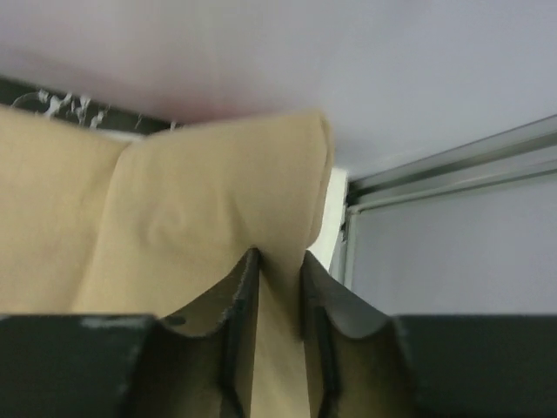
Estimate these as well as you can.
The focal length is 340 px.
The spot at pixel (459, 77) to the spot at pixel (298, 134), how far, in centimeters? approx. 10.8 centimeters
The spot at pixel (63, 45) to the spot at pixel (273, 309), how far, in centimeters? approx. 19.4 centimeters
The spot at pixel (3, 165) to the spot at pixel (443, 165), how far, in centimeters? approx. 29.7 centimeters
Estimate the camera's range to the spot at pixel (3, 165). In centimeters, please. approx. 18.1 centimeters
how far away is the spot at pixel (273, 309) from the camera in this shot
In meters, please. approx. 0.134 meters
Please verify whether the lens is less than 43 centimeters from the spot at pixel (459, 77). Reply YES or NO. YES
